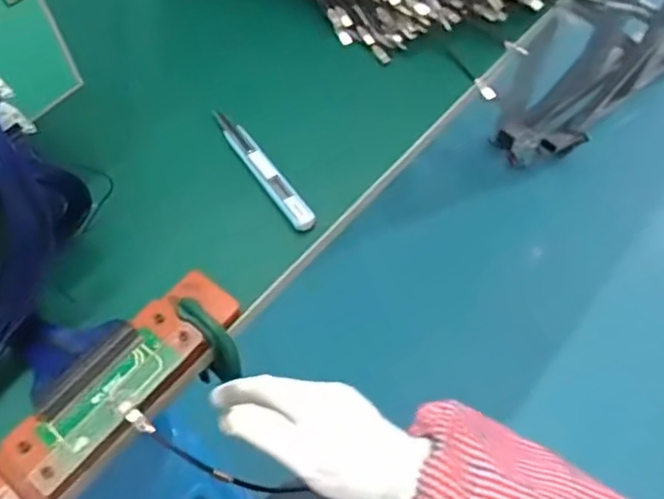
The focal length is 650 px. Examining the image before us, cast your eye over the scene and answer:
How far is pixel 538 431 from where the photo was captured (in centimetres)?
186.6

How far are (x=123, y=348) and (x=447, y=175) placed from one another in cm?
131.9

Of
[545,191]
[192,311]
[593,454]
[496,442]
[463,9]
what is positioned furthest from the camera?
[593,454]

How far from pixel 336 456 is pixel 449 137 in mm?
1265

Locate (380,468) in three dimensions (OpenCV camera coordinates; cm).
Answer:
(2.8, 13.1, 40.7)

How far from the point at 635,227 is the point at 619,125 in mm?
260

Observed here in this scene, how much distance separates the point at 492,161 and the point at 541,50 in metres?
0.28

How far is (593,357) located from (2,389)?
5.262ft

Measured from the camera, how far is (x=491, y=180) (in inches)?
65.20

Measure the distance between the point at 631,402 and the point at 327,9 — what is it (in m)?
1.42

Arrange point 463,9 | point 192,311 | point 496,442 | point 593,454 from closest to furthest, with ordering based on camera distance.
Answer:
point 496,442
point 192,311
point 463,9
point 593,454

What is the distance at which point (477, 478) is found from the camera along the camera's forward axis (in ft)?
1.25

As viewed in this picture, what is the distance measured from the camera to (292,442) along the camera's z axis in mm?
406

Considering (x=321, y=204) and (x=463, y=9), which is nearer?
(x=463, y=9)

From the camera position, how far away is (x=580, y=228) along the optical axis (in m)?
1.67

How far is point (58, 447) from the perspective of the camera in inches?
15.70

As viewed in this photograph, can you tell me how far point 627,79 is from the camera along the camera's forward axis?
1.55 meters

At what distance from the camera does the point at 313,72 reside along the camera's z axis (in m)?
0.69

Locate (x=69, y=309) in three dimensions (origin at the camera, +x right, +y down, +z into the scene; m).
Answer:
(-0.191, 0.044, 0.457)

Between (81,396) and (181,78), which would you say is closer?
(81,396)

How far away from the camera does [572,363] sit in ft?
5.89

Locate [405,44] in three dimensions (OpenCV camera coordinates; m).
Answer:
(0.071, -0.202, 0.649)

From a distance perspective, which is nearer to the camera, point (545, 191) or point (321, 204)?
point (321, 204)
